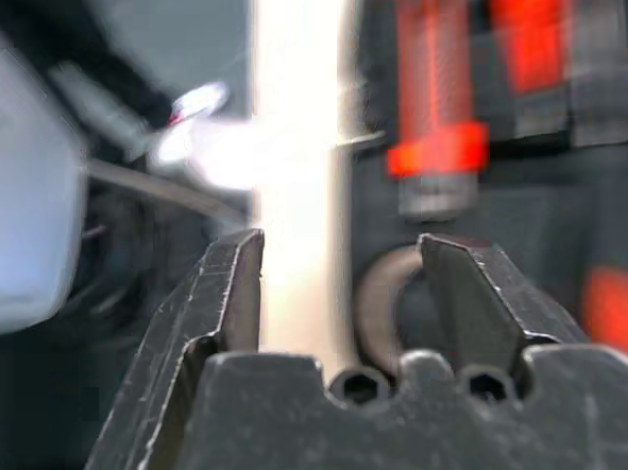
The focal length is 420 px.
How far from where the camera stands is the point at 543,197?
14.6cm

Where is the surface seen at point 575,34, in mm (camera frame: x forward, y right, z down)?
(157, 98, -76)

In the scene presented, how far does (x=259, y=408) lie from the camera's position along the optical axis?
5.7cm

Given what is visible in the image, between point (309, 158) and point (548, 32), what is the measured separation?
0.375 feet

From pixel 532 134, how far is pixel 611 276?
58 mm

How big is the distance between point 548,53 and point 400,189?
0.248ft

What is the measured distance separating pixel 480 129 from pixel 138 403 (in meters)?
0.15

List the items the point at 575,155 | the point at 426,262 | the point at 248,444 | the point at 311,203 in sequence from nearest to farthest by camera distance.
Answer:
the point at 248,444 → the point at 426,262 → the point at 575,155 → the point at 311,203

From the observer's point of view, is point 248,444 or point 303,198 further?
point 303,198

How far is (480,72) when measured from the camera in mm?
168

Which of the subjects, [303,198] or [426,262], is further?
[303,198]

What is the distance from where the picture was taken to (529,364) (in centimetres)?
6.3

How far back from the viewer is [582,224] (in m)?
0.14

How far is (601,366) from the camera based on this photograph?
6.1 centimetres

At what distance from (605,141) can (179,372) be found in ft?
0.51

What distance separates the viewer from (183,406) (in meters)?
0.07

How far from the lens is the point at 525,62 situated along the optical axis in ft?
0.53

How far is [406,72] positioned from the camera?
17.5cm

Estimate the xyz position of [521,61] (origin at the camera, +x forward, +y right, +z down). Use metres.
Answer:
(0.162, 0.081, -0.068)

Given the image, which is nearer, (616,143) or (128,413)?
(128,413)

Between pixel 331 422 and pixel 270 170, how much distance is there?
0.584 ft

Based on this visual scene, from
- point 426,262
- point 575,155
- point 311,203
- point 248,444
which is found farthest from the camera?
point 311,203

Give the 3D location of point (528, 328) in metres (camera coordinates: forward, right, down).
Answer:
(0.064, 0.033, 0.014)
